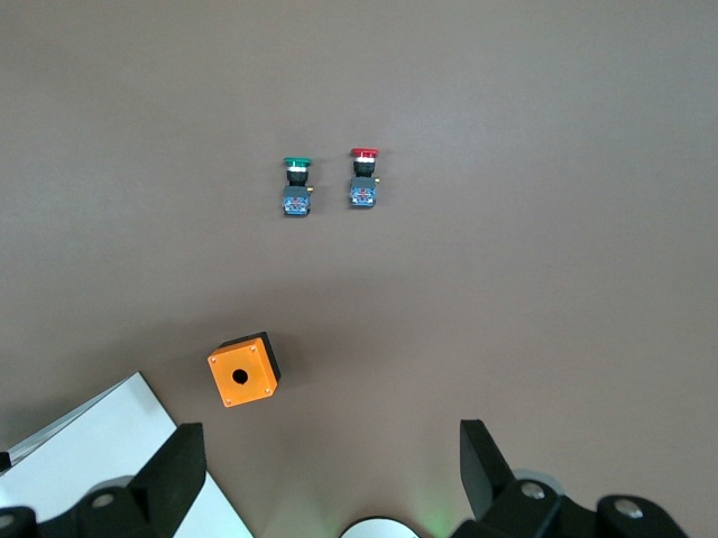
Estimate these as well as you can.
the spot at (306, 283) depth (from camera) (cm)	64.2
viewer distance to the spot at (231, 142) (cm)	61.0
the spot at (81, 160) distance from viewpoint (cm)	61.8
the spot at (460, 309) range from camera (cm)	64.5
